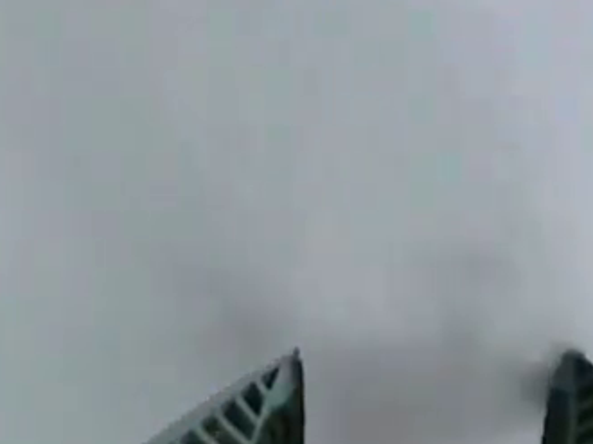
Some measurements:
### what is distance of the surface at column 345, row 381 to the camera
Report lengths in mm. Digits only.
122

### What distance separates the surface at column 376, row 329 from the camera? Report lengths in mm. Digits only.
119

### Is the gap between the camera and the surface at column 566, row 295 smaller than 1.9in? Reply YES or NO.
NO

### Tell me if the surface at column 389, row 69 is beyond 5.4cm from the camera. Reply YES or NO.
YES

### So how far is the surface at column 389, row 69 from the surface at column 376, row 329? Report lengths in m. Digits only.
0.038

